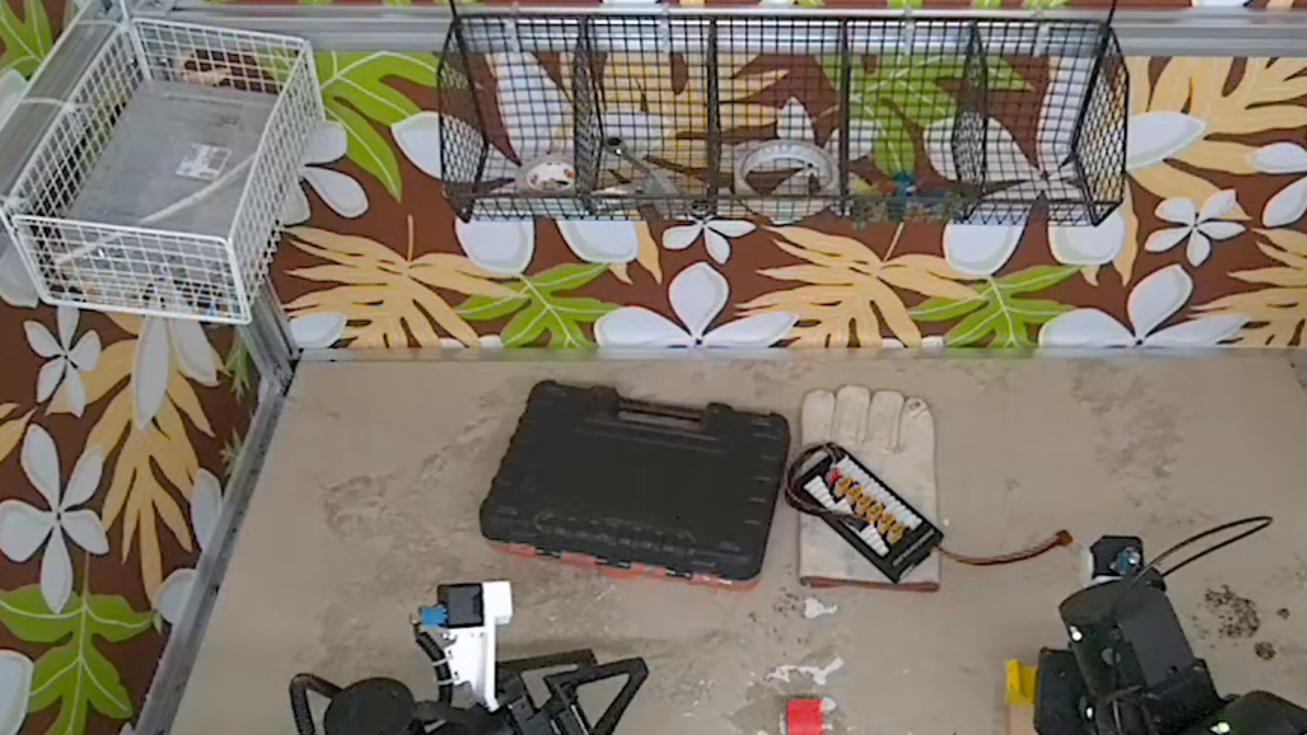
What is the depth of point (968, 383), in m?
1.209
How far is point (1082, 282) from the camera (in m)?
1.191
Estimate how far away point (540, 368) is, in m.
1.235
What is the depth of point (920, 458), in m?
1.125
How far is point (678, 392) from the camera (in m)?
1.192
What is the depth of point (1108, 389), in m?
1.208
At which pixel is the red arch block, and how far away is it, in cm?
(808, 729), 94.4 cm
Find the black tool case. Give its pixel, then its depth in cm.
(586, 478), 105.7 cm
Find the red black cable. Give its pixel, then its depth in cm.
(1065, 536), 107.1 cm
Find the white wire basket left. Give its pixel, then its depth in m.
(161, 185), 0.864 m
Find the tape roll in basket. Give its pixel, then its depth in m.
(778, 164), 1.001 m
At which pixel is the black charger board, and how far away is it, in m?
(831, 484), 1.068 m
